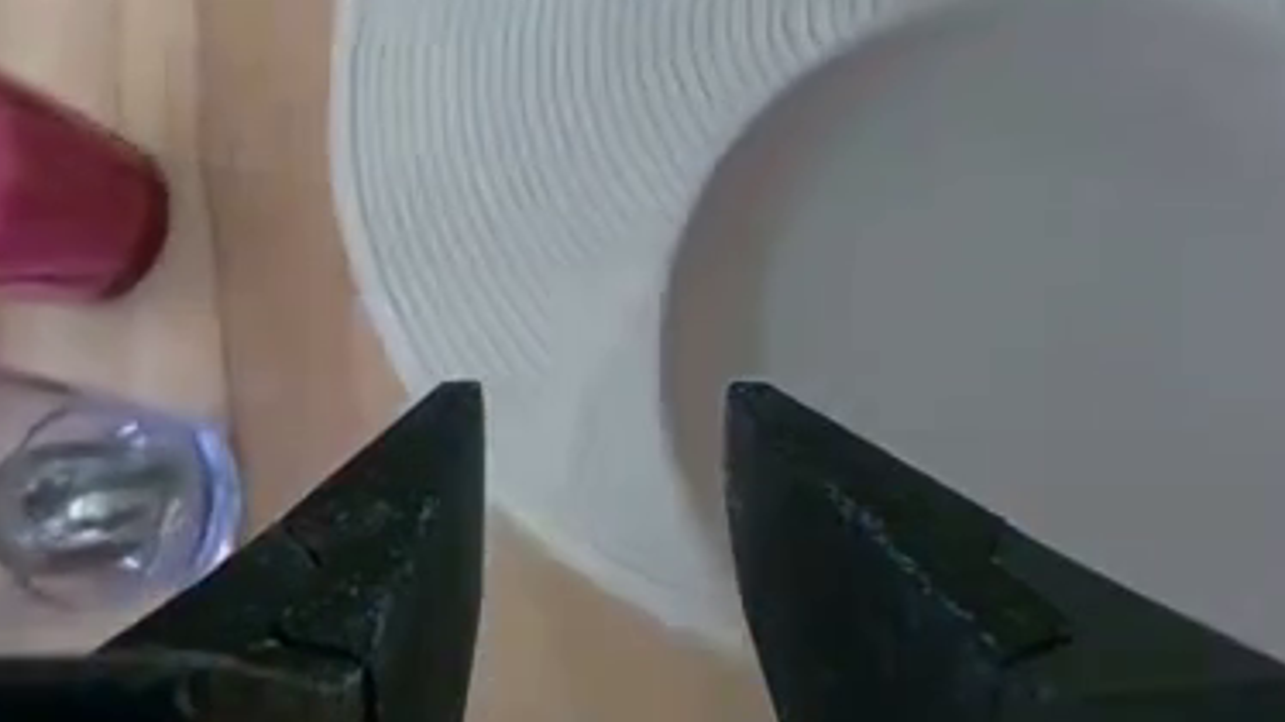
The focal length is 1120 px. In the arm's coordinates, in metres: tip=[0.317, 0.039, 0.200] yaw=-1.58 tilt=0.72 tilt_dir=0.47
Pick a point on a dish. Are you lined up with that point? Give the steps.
Dish: at (1114, 293)
Where the gripper would land if it went straight down: (847, 504)
Gap right in the image ≈ 0.070 m
Gap up in the image ≈ 0.050 m
Image right, in the arm's axes = (cos(yaw), sin(yaw)) = (cos(-1.58), sin(-1.58)) = (-0.009, -1.000)
Image up, in the arm's axes = (-sin(yaw), cos(yaw)) = (1.000, -0.009)
Move = gap right × image right + gap up × image up = 0.070 × (-0.009, -1.000) + 0.050 × (1.000, -0.009) = (0.049, -0.070) m
New position = tip + move = (0.317, 0.039) + (0.049, -0.070) = (0.366, -0.031) m
Length of the move = √(0.049² + (-0.070)²) = 0.085 m
Lined up (within 0.02 m)? 0.085 ≥ 0.02, so no
